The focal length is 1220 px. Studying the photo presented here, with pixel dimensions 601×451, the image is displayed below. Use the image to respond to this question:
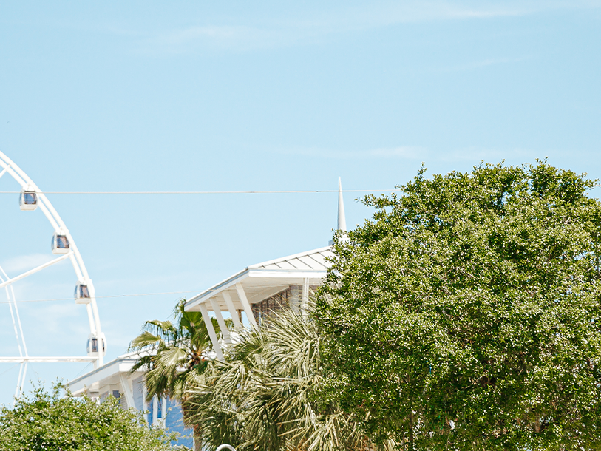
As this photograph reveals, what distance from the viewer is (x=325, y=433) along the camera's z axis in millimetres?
22759

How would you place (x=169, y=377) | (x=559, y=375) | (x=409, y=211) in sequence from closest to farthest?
(x=559, y=375)
(x=409, y=211)
(x=169, y=377)

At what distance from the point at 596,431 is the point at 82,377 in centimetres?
2924

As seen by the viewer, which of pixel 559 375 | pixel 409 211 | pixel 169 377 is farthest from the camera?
pixel 169 377

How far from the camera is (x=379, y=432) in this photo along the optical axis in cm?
2228

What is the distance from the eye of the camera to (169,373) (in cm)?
2976

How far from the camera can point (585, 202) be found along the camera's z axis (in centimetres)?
2270

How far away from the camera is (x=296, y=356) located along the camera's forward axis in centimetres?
2417

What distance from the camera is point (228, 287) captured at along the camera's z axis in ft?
108

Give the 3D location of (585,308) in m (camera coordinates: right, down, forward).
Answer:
(4.53, 1.33, 20.34)

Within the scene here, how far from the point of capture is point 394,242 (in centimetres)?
2225

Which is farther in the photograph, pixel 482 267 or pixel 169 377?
pixel 169 377

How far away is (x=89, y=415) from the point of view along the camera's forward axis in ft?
79.6

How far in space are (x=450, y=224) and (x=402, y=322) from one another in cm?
306

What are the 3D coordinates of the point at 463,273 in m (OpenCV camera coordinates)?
(2.73, 0.81, 21.29)

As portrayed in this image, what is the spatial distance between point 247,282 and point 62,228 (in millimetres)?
15042

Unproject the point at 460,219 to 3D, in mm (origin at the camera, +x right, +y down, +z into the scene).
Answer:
(2865, -100, 22617)

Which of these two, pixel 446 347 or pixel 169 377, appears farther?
pixel 169 377

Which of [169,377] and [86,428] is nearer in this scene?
[86,428]

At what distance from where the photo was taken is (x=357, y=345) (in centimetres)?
2150

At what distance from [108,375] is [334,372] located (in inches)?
909

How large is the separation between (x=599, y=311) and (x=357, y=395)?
422cm

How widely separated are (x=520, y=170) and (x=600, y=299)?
3293mm
